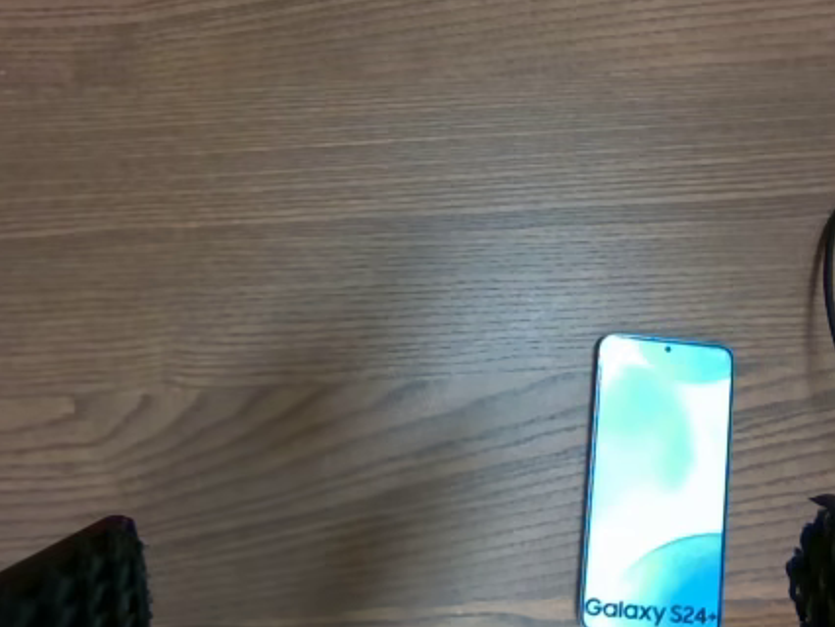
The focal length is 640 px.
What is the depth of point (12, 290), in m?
0.34
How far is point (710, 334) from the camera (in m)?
0.36
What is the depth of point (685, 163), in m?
0.37
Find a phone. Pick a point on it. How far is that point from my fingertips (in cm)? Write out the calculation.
Where the fingertips would meet: at (446, 552), depth ≈ 9.5 cm
Phone: at (657, 479), depth ≈ 34.1 cm
Forward = object depth - fingertip depth = 34.1 - 9.5 = 24.6 cm
Right of the fingertips ≈ 11.1 cm
Down from the fingertips ≈ 4.8 cm
Total distance = √(forward² + right² + down²) = √(24.6² + 11.1² + 4.8²) = 27.4 cm
